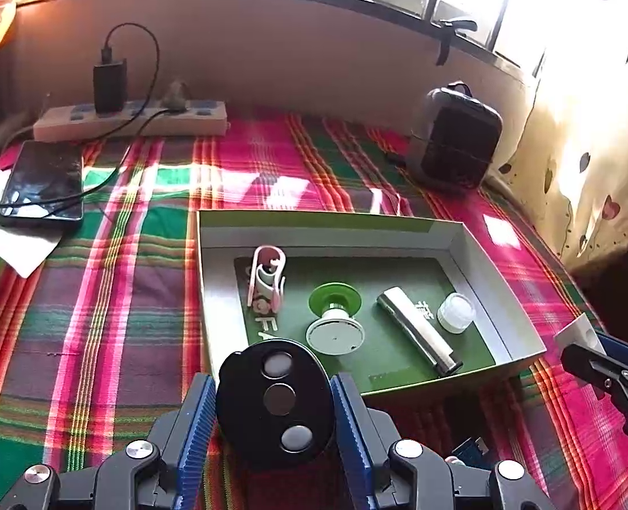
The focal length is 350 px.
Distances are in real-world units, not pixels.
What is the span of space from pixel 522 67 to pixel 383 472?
0.783 metres

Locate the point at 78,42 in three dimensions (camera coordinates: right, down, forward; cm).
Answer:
(-34.3, -34.6, 38.0)

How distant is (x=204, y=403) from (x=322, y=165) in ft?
1.176

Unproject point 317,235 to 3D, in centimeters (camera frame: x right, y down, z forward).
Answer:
(0.3, -1.6, 27.8)

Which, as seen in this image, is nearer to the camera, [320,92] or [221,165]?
[221,165]

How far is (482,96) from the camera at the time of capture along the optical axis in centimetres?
57.0

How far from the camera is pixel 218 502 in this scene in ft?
0.430

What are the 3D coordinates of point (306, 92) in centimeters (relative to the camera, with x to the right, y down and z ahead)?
(-0.5, -26.4, 52.9)

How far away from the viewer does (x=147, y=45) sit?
1.378 feet

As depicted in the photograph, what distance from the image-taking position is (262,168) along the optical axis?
1.232 feet

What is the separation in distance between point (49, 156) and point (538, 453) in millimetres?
512

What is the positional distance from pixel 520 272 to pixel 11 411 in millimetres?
479

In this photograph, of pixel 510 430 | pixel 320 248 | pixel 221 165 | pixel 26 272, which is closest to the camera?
pixel 26 272

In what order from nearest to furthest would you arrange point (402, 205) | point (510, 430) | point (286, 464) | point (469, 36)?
point (286, 464) → point (510, 430) → point (402, 205) → point (469, 36)

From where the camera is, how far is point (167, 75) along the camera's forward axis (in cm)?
46.0

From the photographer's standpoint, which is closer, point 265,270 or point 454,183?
point 265,270

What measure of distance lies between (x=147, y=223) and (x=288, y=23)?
1.294ft

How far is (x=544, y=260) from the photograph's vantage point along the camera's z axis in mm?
413

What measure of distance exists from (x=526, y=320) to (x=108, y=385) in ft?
0.979

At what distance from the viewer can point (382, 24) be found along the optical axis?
0.471m

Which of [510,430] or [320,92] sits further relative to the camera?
[320,92]

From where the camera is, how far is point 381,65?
517mm

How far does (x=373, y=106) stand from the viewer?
1.849 feet
